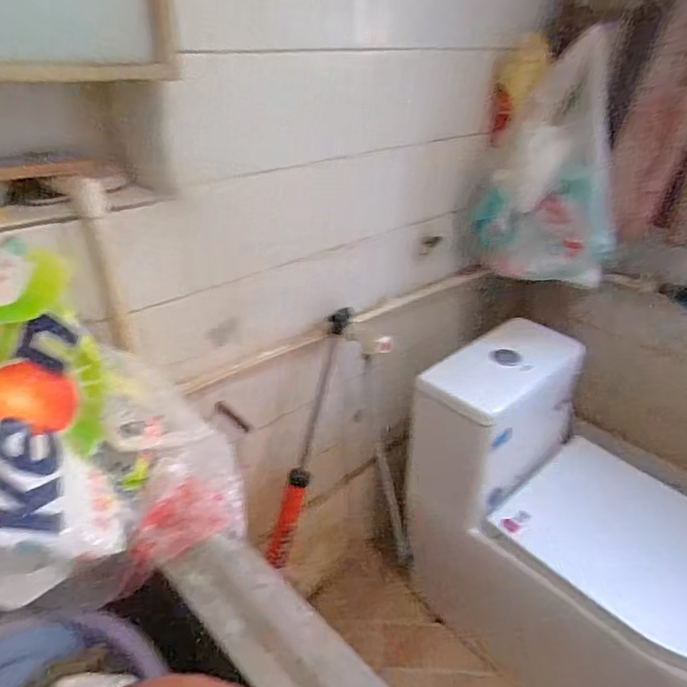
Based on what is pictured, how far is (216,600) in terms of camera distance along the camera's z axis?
1.634 feet

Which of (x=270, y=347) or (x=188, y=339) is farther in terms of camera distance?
(x=270, y=347)

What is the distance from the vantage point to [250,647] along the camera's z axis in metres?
0.462

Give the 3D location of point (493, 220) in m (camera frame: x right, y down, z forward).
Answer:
(0.291, -0.240, 1.053)

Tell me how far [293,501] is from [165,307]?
1.505ft

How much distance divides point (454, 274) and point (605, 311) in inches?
17.53

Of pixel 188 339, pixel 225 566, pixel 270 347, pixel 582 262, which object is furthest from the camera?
pixel 582 262

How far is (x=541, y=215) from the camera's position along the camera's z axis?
1.007 metres

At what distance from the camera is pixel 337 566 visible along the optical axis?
1365 mm

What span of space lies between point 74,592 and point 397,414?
78.5 cm

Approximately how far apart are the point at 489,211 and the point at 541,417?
1.368 feet

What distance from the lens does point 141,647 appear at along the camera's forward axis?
1.720ft

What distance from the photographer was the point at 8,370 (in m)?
0.531

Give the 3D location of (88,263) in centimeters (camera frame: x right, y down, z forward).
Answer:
(-30.1, -9.4, 64.0)

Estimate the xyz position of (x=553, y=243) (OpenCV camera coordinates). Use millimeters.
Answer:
(400, -190, 1033)

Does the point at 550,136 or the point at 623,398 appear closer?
the point at 550,136

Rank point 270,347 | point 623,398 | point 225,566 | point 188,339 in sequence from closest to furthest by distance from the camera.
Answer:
point 225,566
point 188,339
point 270,347
point 623,398

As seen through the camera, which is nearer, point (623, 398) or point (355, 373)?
point (355, 373)

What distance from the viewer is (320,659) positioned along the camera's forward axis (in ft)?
1.455

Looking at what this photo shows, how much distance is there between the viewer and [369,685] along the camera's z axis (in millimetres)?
436

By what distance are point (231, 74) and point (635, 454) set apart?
1333 mm

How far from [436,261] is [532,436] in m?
0.402

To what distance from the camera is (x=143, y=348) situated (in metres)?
0.760
